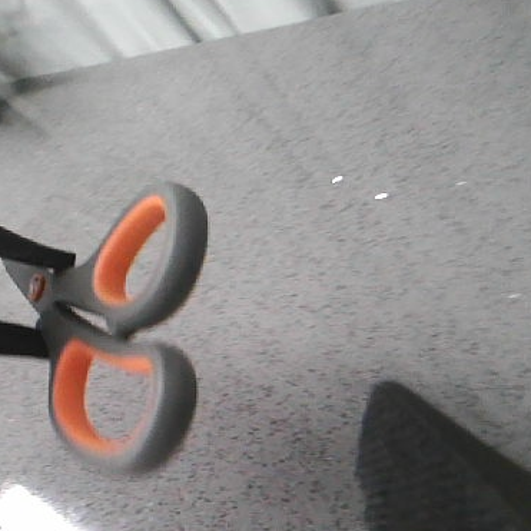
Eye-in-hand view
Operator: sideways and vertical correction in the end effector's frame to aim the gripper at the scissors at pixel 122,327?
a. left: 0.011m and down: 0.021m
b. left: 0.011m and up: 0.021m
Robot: a
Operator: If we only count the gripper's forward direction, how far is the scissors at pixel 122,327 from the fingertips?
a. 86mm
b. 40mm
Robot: a
